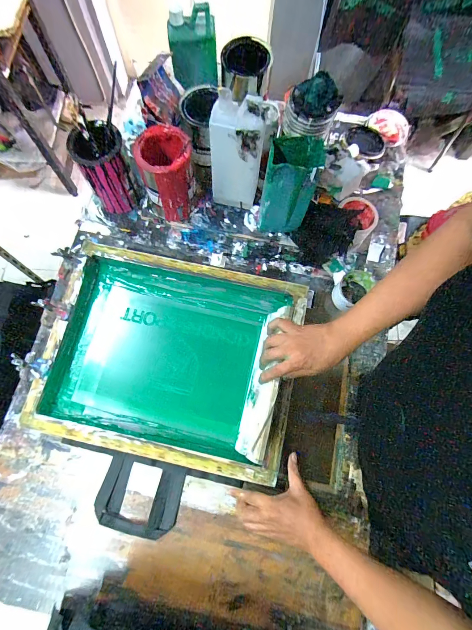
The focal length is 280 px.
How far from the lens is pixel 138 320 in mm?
621

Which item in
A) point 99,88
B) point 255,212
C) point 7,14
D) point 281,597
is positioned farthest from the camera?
point 99,88

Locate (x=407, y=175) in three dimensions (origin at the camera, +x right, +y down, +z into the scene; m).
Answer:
(1.058, -0.853, 1.933)

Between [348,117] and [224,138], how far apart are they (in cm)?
46.0

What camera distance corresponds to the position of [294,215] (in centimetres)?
68.5

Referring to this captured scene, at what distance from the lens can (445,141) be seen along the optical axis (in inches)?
68.39

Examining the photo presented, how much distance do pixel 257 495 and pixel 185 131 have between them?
0.724 meters

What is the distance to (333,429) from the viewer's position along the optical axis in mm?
562

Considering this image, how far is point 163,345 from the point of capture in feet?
2.003

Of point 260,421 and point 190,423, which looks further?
point 190,423

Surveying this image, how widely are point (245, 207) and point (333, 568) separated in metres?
0.701

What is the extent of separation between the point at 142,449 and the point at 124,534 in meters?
0.163

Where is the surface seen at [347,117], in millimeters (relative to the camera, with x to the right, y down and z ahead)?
(287, -506, 818)

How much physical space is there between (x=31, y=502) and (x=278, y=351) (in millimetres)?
556

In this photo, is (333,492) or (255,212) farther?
(255,212)

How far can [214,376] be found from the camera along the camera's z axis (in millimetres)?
595

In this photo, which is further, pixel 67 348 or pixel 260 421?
pixel 67 348

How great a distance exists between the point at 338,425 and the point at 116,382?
0.469 meters

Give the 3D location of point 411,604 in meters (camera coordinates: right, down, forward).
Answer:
(0.212, 0.351, 0.318)

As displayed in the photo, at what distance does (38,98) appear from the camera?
1473 mm

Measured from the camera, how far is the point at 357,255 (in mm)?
690

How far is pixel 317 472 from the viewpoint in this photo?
0.542 m

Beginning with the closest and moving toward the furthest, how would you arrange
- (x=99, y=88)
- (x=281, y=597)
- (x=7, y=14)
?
(x=281, y=597), (x=7, y=14), (x=99, y=88)
